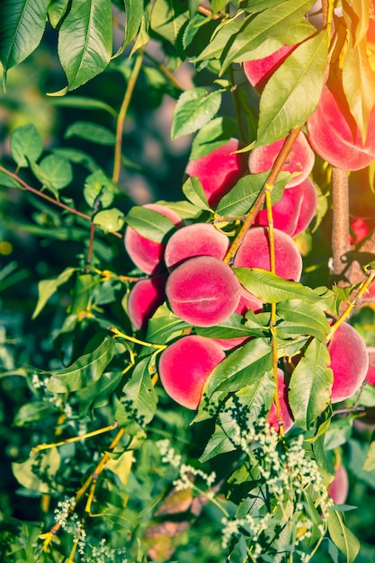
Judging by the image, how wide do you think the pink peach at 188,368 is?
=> 6.4 cm
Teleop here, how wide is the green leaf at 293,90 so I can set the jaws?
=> 4.3 cm
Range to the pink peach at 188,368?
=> 79.2 cm
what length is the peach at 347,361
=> 7.0 cm
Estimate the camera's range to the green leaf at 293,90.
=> 70.6 cm
